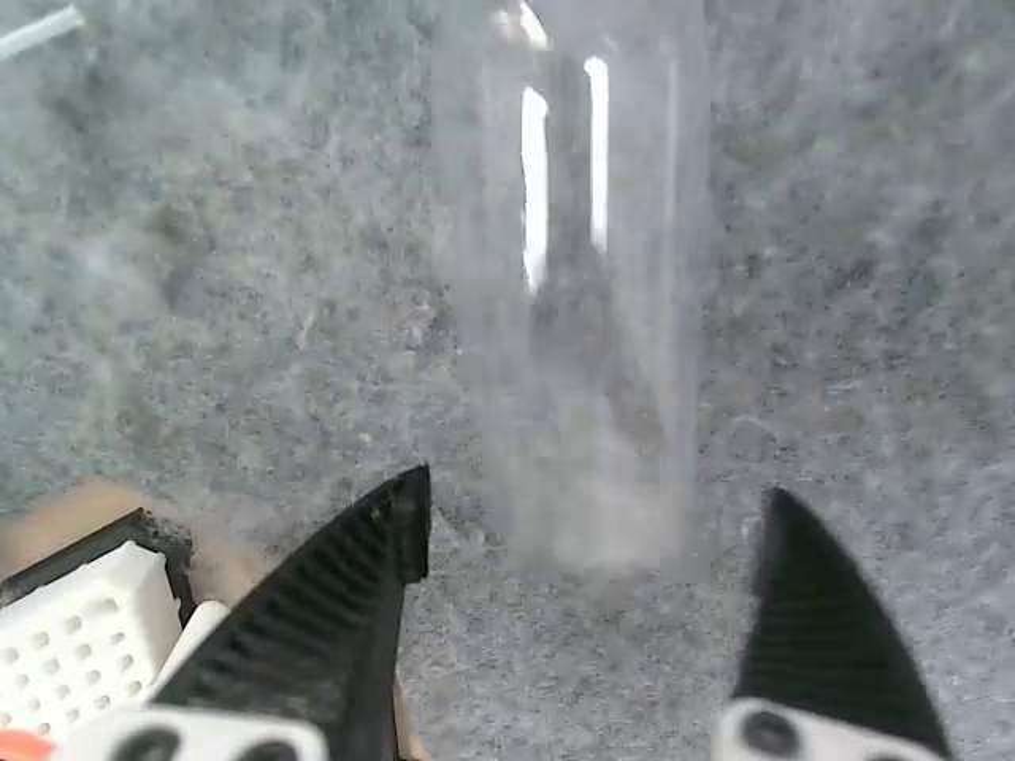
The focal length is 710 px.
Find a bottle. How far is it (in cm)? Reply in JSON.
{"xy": [573, 102], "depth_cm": 14.2}
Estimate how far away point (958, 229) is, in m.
0.153
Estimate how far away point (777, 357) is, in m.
0.164
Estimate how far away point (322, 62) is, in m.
0.139
